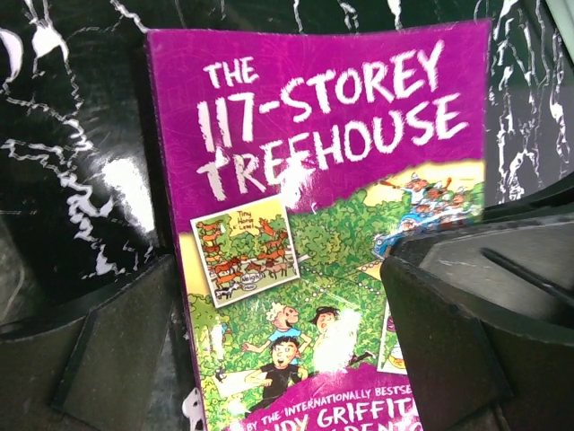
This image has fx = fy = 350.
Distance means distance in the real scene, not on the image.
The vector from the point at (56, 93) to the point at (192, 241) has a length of 2.7 in.
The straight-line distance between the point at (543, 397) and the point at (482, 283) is 3.5 in.
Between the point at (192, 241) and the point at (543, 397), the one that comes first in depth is the point at (543, 397).
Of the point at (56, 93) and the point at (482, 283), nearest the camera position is the point at (56, 93).
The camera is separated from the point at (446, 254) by 5.6 in.
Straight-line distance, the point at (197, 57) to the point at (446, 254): 4.8 in.
